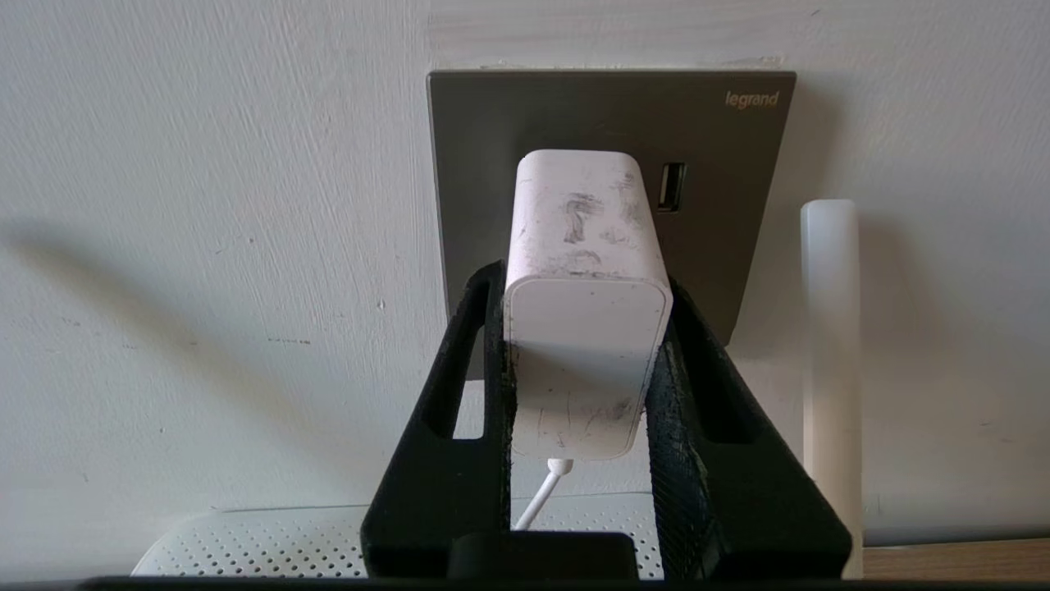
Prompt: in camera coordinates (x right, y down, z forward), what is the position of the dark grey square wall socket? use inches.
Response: (1.6, -1.7, 5.0)

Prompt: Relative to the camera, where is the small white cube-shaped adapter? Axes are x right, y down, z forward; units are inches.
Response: (0.4, -0.1, 3.7)

